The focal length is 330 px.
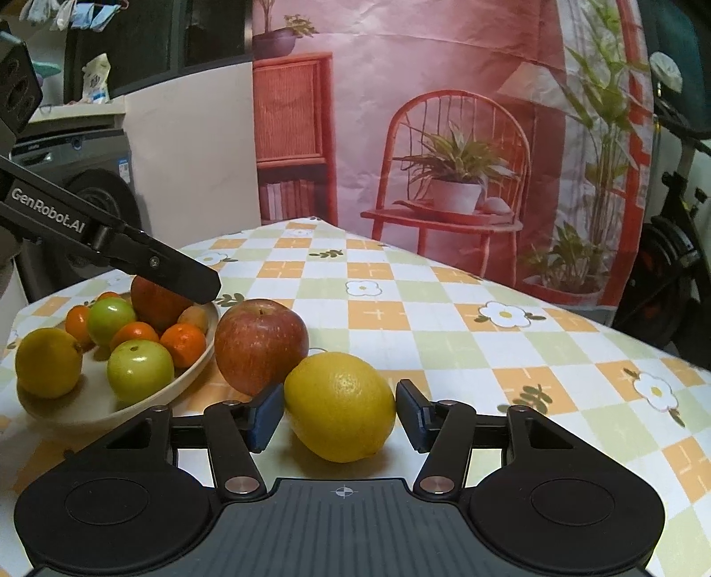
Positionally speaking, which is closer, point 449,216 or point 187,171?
point 449,216

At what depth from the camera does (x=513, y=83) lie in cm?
62.1

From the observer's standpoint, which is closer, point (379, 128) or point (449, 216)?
point (379, 128)

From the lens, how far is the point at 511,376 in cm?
22.5

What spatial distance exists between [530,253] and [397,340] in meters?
0.79

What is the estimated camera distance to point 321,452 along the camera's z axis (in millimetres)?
134

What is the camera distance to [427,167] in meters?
0.77

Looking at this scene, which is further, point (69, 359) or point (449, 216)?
point (449, 216)

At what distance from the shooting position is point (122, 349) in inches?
7.06

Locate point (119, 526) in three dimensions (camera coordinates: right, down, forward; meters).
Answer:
(-0.037, 0.036, 0.037)

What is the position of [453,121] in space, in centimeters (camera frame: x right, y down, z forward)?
(28.1, -47.2, 69.7)

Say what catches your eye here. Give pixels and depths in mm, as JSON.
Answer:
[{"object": "big red apple", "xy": [261, 344], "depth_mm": 184}, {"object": "yellow lemon", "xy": [340, 406], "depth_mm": 129}, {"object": "dark red apple", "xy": [157, 304], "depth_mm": 241}, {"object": "beige plate", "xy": [195, 368], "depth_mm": 199}, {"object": "washing machine", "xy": [89, 177], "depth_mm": 793}]

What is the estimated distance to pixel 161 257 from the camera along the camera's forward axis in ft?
0.43

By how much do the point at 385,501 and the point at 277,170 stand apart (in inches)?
33.49

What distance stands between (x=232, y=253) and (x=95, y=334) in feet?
0.88

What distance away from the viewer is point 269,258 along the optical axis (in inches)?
17.51

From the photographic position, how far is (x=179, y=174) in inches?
42.52

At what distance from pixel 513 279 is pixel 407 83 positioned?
0.62 m
